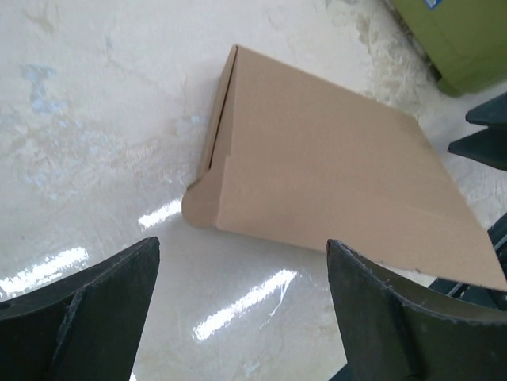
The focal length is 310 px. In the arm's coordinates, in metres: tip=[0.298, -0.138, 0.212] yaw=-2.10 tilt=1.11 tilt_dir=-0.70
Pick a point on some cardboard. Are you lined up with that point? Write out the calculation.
Cardboard: at (309, 163)
Where the gripper would land if lowered straight down: (190, 257)
Gap right in the image ≈ 0.080 m
Gap up in the image ≈ 0.076 m
Image right, in the arm's axes = (cos(yaw), sin(yaw)) = (cos(-2.10), sin(-2.10)) = (-0.505, -0.863)
Image up, in the arm's axes = (-sin(yaw), cos(yaw)) = (0.863, -0.505)
Move = gap right × image right + gap up × image up = 0.080 × (-0.505, -0.863) + 0.076 × (0.863, -0.505) = (0.025, -0.107) m
Target = tip + move = (0.298, -0.138) + (0.025, -0.107) = (0.323, -0.245) m
Distance to move = √(0.025² + (-0.107)²) = 0.110 m
Lined up (within 0.02 m)? 0.110 ≥ 0.02, so no
